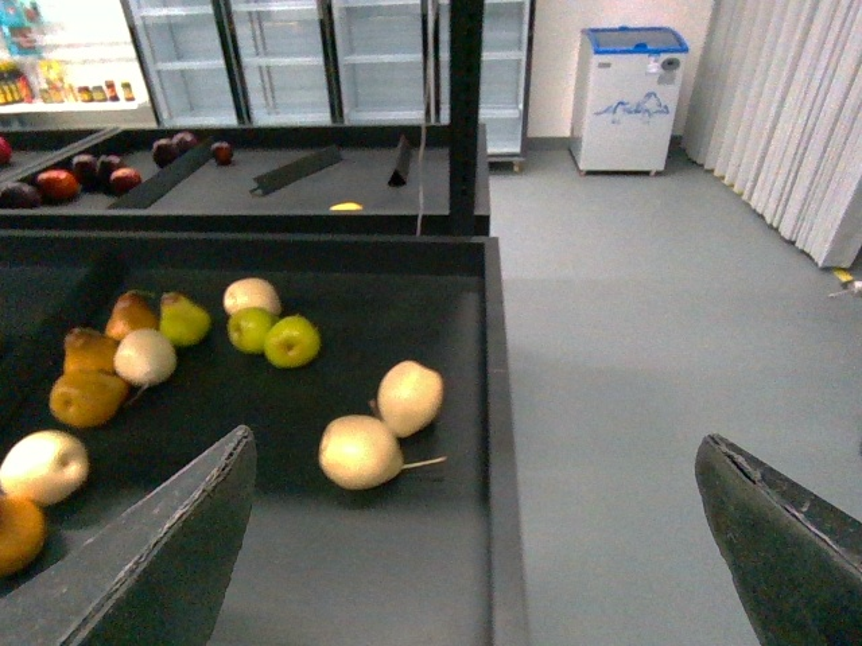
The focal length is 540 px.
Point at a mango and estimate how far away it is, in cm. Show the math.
Pixel: (88, 399)
Edges: (81, 428), (94, 369)
Span in pixels = sqrt((94 - 81)^2 + (428 - 369)^2) = 60 px
Physical span ≈ 7.8 cm
Distance = focal length * physical span / span in pixels = 540 * 7.8 / 60 = 70.2 cm
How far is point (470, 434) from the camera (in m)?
0.67
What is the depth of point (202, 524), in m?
0.08
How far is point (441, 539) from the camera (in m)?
0.55
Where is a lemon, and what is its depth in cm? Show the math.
Pixel: (20, 533)
Edges: (23, 495), (23, 568)
Span in pixels = 568 - 495 = 73 px
Physical span ≈ 7.2 cm
Distance = focal length * physical span / span in pixels = 540 * 7.2 / 73 = 53.3 cm
